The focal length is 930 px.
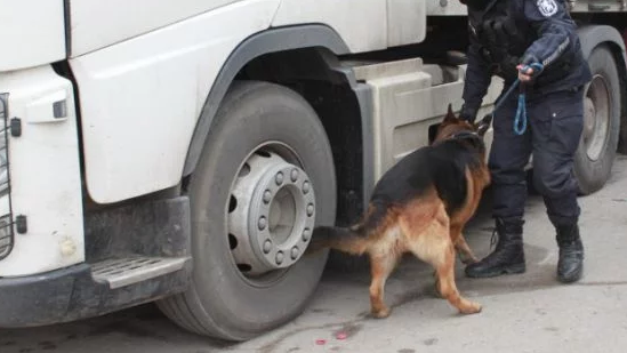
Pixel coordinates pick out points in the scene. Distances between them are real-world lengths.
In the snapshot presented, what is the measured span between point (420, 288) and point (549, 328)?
89cm

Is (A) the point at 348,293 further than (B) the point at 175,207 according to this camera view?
Yes

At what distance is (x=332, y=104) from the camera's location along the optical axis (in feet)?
15.0

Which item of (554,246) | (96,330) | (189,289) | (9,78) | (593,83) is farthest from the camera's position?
(593,83)

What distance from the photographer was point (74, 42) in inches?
126

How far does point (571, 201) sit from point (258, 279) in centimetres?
176

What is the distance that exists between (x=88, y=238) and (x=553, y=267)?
282cm

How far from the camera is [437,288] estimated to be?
190 inches

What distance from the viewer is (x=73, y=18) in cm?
319

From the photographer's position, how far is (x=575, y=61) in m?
4.69

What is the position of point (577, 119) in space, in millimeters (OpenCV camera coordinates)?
(1331, -288, 4707)

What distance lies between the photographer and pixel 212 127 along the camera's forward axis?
3.83m

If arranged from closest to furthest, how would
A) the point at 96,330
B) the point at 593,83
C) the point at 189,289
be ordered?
the point at 189,289, the point at 96,330, the point at 593,83

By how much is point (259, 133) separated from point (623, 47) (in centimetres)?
388

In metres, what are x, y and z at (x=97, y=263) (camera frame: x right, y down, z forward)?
(-0.82, 0.33, 3.53)

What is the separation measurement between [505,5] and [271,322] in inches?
75.2

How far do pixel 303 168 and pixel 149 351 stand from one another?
3.58 ft

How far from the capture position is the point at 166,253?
3.65 m

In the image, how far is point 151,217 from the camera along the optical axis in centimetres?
364

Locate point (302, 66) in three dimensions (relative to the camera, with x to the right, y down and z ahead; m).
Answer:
(-0.05, -0.52, 4.41)

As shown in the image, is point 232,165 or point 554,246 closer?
point 232,165

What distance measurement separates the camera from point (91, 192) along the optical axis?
3313mm

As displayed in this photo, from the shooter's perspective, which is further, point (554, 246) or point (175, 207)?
point (554, 246)
